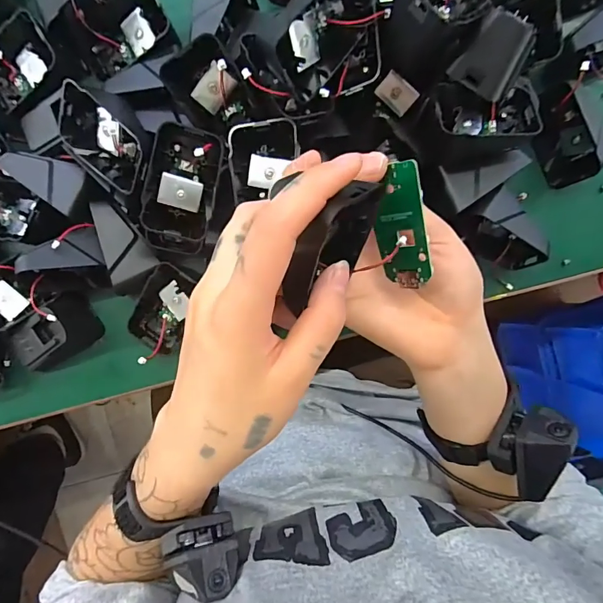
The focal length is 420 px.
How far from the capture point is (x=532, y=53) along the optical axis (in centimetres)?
31.2

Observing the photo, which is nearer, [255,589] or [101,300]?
[255,589]

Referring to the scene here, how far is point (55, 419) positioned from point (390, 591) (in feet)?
3.40

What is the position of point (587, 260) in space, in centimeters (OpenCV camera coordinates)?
(23.1, -3.2, 34.9)

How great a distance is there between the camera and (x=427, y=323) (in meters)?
0.24

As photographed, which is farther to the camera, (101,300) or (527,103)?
(101,300)

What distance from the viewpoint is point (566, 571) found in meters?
0.23

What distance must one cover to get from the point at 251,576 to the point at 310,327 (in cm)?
14.8

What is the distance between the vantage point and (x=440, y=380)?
25.6 cm

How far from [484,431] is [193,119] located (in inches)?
11.18

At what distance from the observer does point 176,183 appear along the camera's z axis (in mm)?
285

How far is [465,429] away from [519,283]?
13.7 centimetres

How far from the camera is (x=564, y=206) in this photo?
350 mm

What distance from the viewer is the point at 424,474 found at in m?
0.37

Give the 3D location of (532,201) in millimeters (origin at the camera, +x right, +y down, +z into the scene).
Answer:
(184, -79, 347)

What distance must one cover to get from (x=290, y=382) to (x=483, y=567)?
14.8 centimetres

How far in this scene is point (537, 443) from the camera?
0.818ft

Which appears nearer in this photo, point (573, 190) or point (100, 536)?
point (100, 536)

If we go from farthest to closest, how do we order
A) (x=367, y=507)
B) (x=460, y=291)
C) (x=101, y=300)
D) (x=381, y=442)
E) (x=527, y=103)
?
(x=381, y=442) → (x=101, y=300) → (x=527, y=103) → (x=367, y=507) → (x=460, y=291)

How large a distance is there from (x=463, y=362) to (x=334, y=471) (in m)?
0.17

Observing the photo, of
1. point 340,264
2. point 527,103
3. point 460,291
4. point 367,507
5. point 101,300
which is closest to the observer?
point 340,264

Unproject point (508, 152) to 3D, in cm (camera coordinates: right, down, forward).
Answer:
(14.7, -10.5, 31.0)

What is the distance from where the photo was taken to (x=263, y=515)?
322 millimetres
